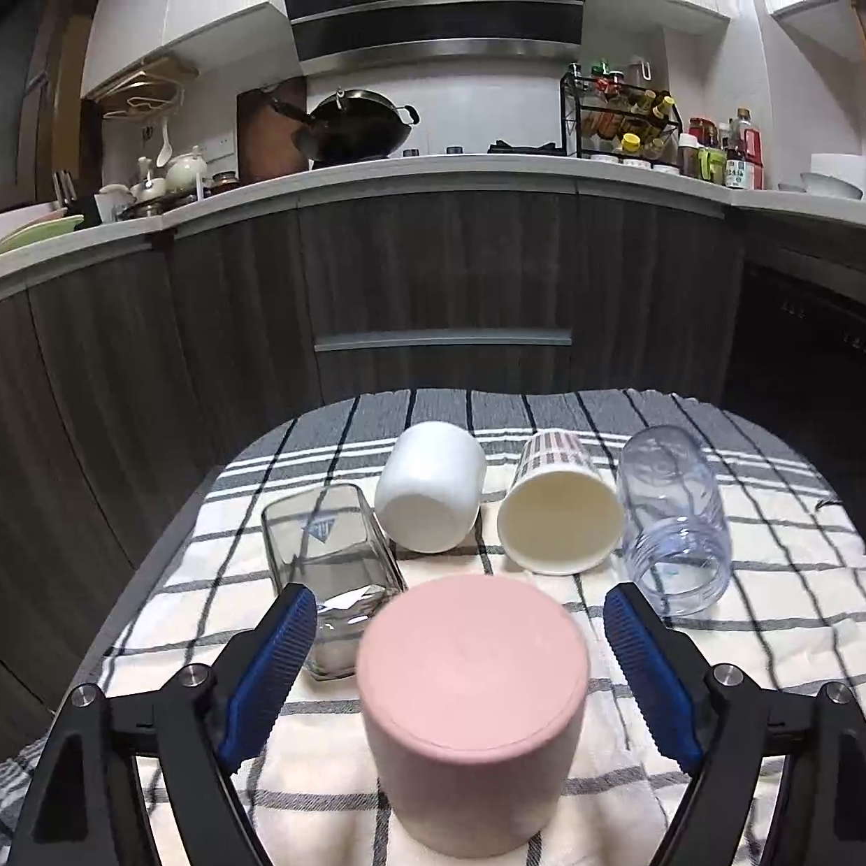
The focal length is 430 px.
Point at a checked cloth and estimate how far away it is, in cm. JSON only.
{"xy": [780, 665], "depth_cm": 17.9}
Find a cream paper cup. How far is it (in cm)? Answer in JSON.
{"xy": [559, 511], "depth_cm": 23.9}
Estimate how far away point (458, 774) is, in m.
0.076
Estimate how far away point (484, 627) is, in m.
0.104
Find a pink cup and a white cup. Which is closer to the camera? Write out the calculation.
Pink cup: at (472, 706), depth ~ 8.5 cm
White cup: at (429, 485), depth ~ 24.5 cm
Depths: 8.5 < 24.5
Closer: pink cup
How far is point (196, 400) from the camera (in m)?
1.012
